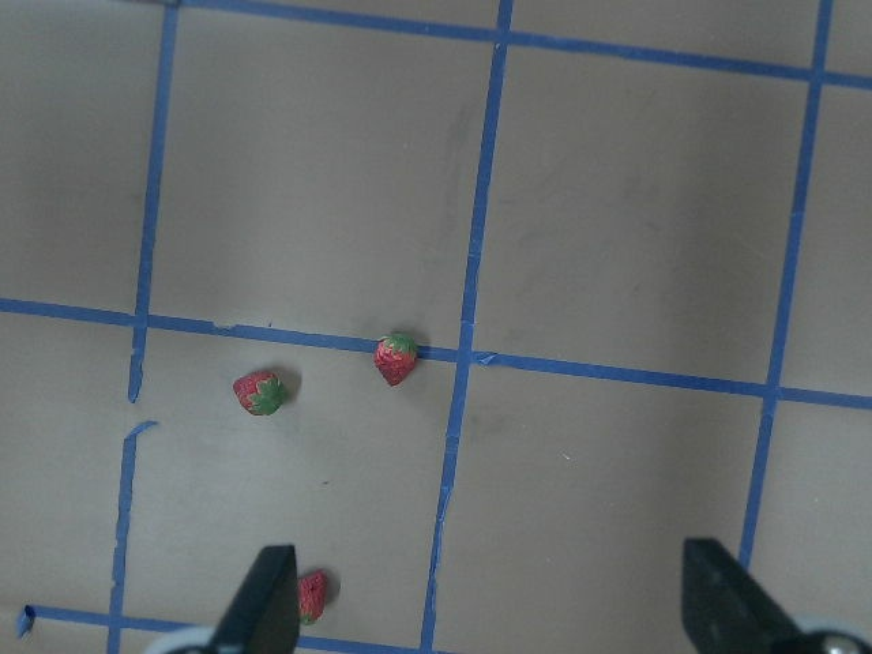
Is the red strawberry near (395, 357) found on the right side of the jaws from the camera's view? No
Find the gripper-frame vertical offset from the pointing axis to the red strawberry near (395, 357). 0.7 centimeters up.
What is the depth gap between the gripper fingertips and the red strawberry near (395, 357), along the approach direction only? 29.0 centimeters ahead.
